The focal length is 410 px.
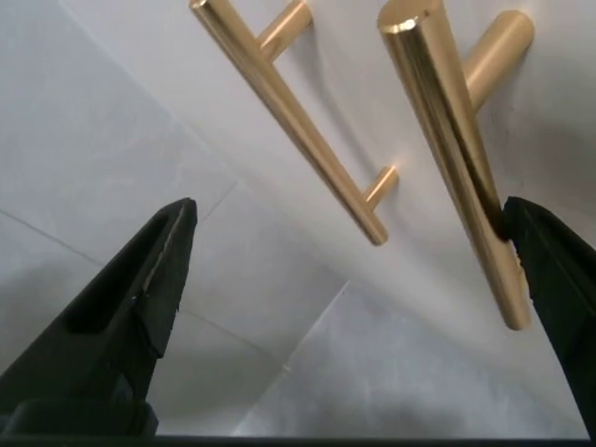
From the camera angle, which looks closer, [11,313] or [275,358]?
[11,313]

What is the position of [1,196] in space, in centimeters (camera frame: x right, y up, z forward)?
(-31.3, 2.8, 44.2)

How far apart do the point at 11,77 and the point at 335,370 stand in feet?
2.206

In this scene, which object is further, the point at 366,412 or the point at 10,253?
the point at 366,412

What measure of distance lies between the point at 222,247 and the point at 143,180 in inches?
6.25

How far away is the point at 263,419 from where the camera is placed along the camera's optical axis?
82.5 cm

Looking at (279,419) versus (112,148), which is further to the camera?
(279,419)

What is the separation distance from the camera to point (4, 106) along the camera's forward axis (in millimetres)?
415

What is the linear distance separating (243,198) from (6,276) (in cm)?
30.1

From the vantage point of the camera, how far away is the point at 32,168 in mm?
447

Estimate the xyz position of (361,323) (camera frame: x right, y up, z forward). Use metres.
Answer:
(0.131, -0.202, 0.806)

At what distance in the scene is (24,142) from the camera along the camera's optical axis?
1.424 ft

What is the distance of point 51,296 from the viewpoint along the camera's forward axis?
51.8 centimetres

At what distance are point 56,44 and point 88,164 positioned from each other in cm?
12.7

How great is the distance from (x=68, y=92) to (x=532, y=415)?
74.5 cm

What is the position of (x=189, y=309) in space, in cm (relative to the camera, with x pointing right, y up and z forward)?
(-16.7, -13.4, 63.4)

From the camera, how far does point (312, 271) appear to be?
2.442ft

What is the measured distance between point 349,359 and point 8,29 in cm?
70.6

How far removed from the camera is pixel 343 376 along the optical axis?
2.516 feet

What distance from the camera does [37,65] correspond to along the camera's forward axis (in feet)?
1.363

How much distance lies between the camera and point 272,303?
0.723 metres
